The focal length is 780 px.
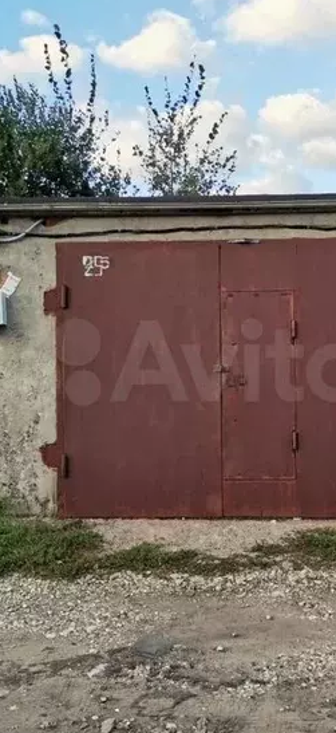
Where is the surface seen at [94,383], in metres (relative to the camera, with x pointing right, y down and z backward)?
(-0.58, 0.14, -6.17)

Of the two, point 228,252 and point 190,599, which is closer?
point 190,599

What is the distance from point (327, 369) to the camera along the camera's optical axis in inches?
237

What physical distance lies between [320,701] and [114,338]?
11.5ft

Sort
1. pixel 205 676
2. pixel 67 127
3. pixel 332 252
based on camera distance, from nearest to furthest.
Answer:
pixel 205 676 < pixel 332 252 < pixel 67 127

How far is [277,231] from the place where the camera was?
6.10 metres

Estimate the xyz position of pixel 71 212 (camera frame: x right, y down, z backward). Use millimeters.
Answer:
(-752, -1204, -6126)

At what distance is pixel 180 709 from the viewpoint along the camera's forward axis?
3208 millimetres

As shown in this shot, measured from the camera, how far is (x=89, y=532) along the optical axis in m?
5.76

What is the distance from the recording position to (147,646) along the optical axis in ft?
12.8

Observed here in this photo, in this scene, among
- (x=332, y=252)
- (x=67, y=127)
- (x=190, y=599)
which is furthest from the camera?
(x=67, y=127)

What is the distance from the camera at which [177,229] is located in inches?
242

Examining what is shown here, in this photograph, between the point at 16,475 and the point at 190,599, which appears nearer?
the point at 190,599

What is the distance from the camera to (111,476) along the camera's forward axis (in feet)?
20.2

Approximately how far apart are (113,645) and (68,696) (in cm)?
56

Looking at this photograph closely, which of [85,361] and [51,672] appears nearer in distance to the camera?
[51,672]

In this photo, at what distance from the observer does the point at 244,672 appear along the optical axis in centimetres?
357

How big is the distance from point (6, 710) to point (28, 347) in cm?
335

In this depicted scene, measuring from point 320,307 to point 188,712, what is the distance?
3.60 meters

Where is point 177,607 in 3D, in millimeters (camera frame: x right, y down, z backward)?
(54, 1369, -4443)

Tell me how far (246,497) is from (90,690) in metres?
2.84

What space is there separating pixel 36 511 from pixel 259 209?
2.93 metres

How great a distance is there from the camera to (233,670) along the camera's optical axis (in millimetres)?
3595
